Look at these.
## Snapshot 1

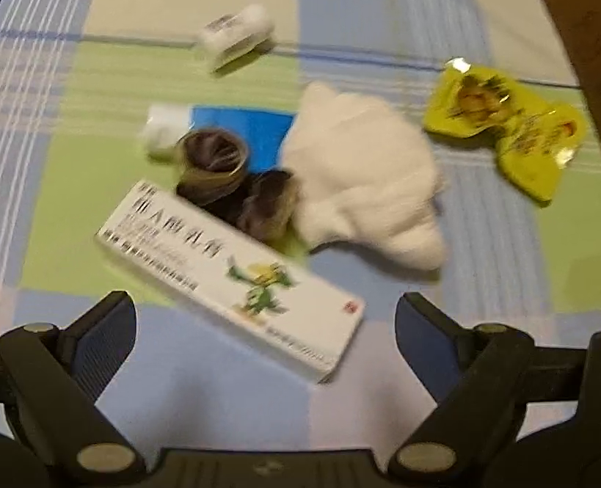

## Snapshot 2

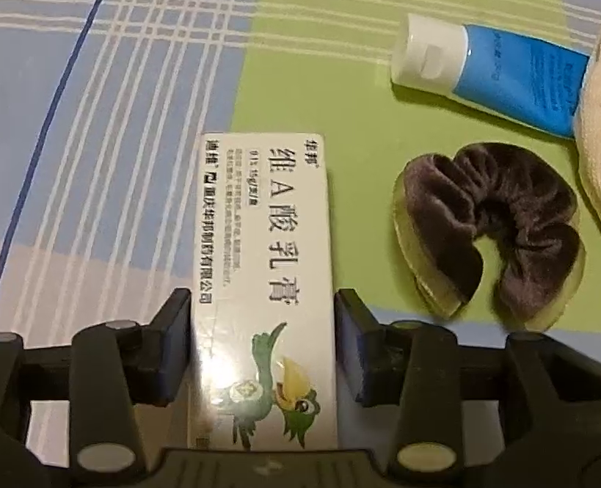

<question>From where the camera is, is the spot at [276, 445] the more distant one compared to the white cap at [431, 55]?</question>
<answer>No.</answer>
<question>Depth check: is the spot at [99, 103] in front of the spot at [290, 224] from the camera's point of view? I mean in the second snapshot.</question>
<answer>No.</answer>
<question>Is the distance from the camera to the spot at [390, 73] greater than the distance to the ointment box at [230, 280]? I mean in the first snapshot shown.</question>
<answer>Yes.</answer>
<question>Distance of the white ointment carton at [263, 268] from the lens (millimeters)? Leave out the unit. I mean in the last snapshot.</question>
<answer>147</answer>
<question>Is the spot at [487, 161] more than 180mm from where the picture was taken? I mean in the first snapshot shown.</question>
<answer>Yes.</answer>
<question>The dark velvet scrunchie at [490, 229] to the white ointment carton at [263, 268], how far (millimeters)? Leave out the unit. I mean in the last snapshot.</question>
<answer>77</answer>
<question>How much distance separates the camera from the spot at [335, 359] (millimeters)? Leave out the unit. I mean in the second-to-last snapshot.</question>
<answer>244</answer>
